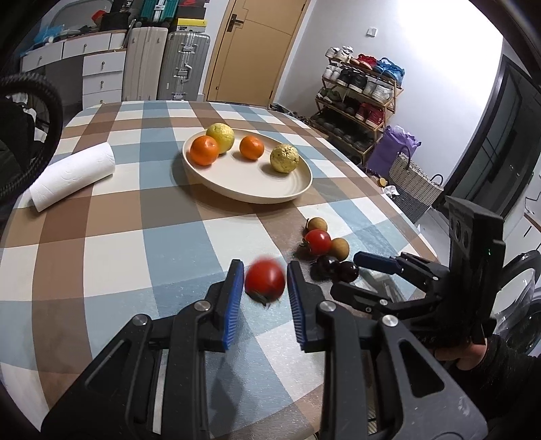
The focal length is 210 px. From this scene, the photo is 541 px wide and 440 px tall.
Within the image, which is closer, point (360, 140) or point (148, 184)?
point (148, 184)

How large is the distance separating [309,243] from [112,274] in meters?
0.238

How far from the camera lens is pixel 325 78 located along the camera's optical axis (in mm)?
1791

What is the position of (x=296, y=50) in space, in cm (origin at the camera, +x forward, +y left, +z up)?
(239.1, -47.5, 243.5)

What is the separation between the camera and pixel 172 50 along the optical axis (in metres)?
1.268

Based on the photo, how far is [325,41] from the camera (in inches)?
78.48

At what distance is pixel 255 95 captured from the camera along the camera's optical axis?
269.1 centimetres

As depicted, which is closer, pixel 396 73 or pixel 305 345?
pixel 305 345

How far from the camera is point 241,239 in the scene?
0.262 m

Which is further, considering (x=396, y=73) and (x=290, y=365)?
(x=396, y=73)

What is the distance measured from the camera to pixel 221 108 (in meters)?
0.641

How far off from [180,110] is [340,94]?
1.977m

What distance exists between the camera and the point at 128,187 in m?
0.259

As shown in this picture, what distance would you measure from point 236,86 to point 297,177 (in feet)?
8.856

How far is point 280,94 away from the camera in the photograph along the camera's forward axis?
113.72 inches

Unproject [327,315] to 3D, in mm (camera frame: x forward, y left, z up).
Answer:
(69, -23, -39)

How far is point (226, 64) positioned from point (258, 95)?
2.307 ft

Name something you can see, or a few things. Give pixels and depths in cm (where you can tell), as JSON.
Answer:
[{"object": "cream plate", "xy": [250, 189]}, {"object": "paper towel roll", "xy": [73, 176]}, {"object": "door", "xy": [250, 51], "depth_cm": 213.4}, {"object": "pale yellow fruit", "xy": [221, 137], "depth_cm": 35.5}, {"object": "shoe rack", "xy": [358, 98], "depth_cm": 173.8}, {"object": "blurred tomato", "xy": [264, 279]}]
